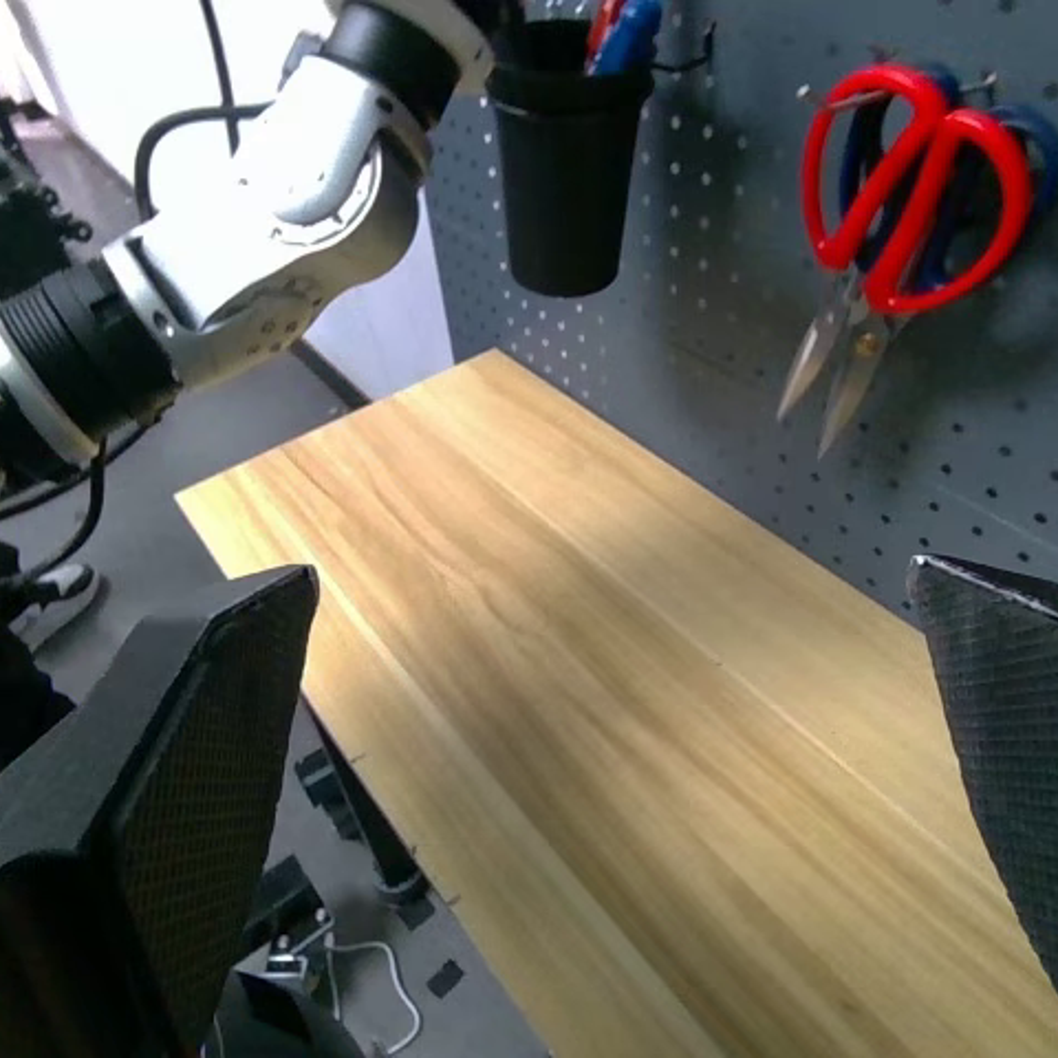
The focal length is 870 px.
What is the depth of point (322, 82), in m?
0.29
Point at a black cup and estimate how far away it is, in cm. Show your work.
Position in the image: (580, 192)
Edge pixels: (502, 146), (631, 171)
Size in the image = sqrt((631 - 502)^2 + (171 - 146)^2) = 131 px
Physical size: about 6.4 cm
Depth = focal length * physical size / size in the image = 870 * 6.4 / 131 = 42.5 cm
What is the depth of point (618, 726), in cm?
44.8
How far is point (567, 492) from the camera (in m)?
0.59
